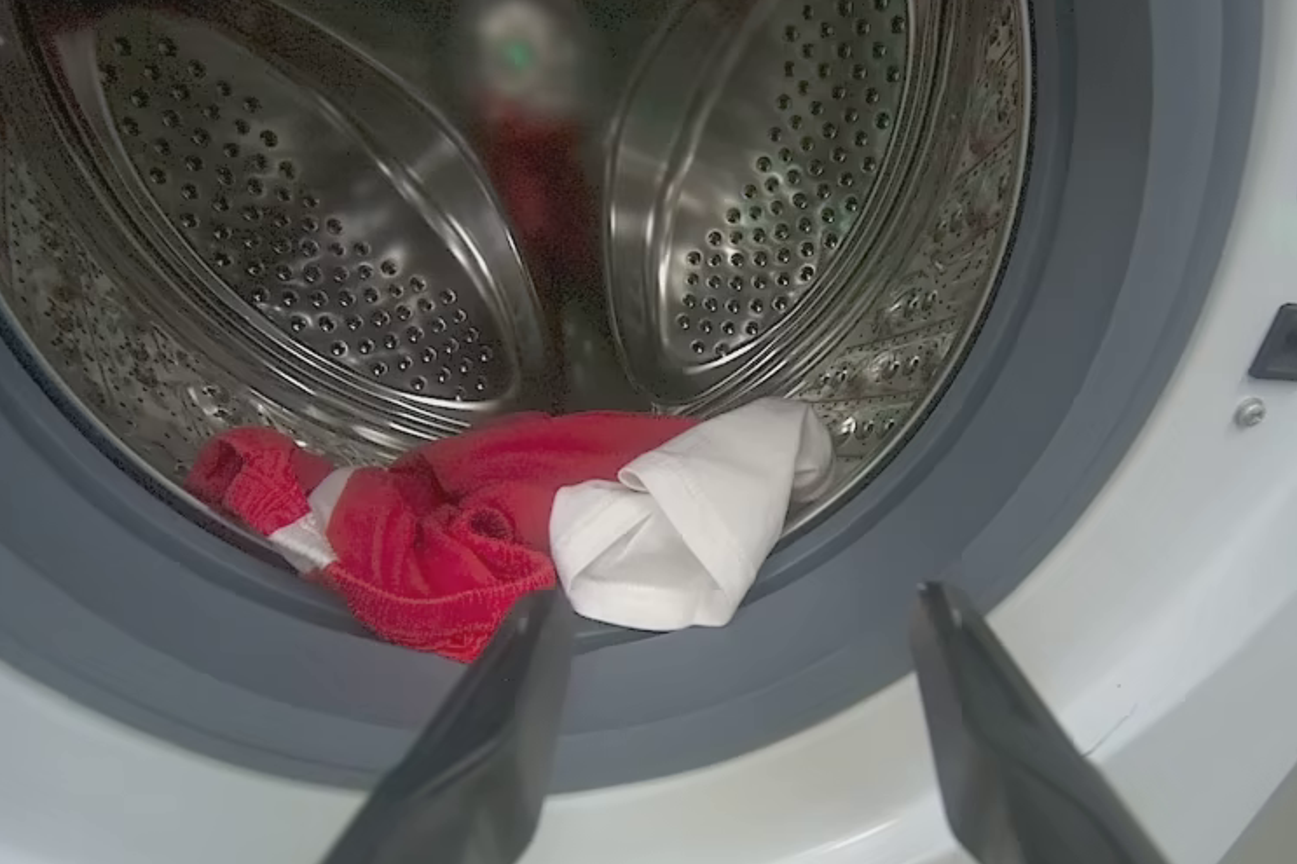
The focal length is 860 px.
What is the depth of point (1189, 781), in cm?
33.9
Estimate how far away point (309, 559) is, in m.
0.28
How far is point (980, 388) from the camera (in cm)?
27.9
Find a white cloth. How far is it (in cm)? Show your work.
Position in the image: (664, 533)
Edge pixels: (665, 445), (739, 603)
Size in the image = sqrt((739 - 665)^2 + (603 - 445)^2) = 174 px
True size ≈ 6.5 cm
Distance = focal length * true size / size in the image = 860 * 6.5 / 174 = 32.1 cm
